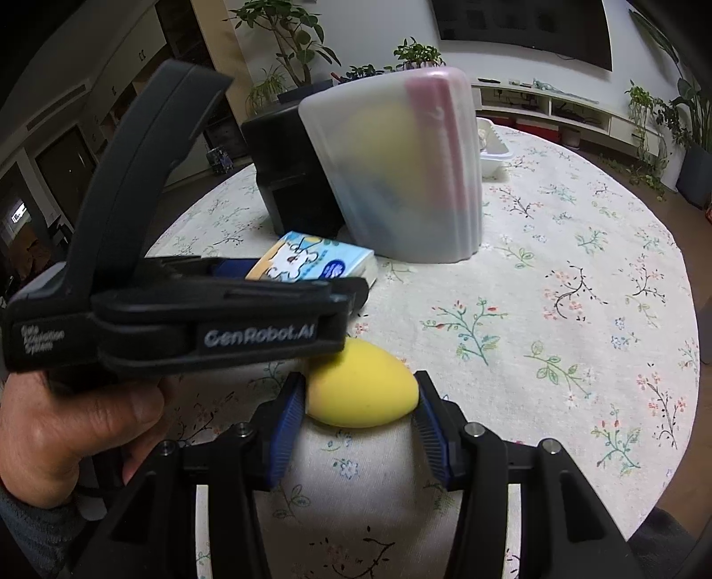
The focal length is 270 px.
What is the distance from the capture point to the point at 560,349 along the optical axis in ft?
0.385

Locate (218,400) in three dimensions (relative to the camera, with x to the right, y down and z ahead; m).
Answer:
(-0.084, 0.055, 0.145)

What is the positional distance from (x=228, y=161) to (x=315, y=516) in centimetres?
273.6

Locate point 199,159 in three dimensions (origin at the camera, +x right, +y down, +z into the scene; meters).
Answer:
(-1.635, -1.567, 2.182)

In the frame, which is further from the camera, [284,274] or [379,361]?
[284,274]

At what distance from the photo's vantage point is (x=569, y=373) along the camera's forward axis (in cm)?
10.8

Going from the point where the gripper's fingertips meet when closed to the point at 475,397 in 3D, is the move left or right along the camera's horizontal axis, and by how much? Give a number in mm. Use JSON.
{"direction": "right", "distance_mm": 56}

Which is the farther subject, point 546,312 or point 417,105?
point 546,312

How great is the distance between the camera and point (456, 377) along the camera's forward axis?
12.6 centimetres

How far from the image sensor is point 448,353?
0.443 feet

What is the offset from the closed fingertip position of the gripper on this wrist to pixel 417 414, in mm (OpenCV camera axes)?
(24, 7, -23)

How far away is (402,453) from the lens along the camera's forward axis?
0.109 metres

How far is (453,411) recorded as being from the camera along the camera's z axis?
90 millimetres

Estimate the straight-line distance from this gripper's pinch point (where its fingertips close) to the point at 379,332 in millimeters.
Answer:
35

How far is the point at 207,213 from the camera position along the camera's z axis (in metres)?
0.341

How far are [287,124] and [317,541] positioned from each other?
0.800 feet

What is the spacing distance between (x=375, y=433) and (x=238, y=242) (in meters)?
0.229

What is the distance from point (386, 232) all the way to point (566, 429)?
156 mm

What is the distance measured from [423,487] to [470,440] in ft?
0.147

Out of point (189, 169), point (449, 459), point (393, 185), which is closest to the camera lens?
point (449, 459)

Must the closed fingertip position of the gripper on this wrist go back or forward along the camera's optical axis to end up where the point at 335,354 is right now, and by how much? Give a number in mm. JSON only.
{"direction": "back", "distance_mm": 22}

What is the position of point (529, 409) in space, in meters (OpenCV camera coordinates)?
(0.082, 0.047, 0.105)

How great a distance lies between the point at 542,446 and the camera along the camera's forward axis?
0.064 m

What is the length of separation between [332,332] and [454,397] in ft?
0.226

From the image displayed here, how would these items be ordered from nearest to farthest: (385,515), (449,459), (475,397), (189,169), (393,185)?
(449,459) < (385,515) < (475,397) < (393,185) < (189,169)

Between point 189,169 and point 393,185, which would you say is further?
point 189,169

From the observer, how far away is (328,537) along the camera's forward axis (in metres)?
0.088
